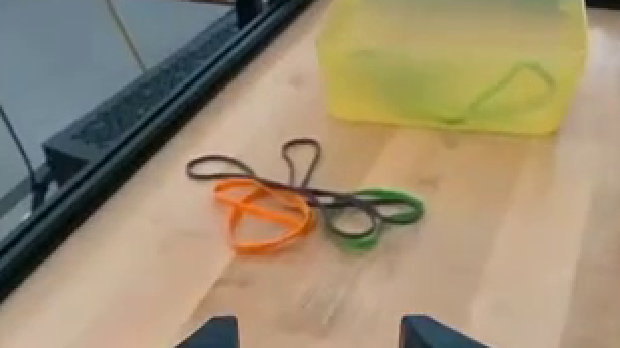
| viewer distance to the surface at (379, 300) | 363 mm |
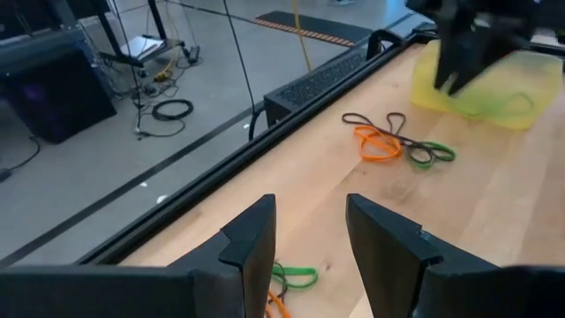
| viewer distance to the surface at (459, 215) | 312 mm |
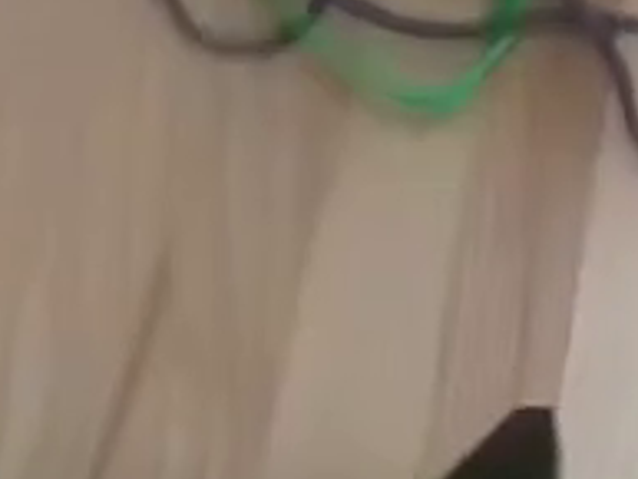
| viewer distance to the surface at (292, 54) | 203 mm |
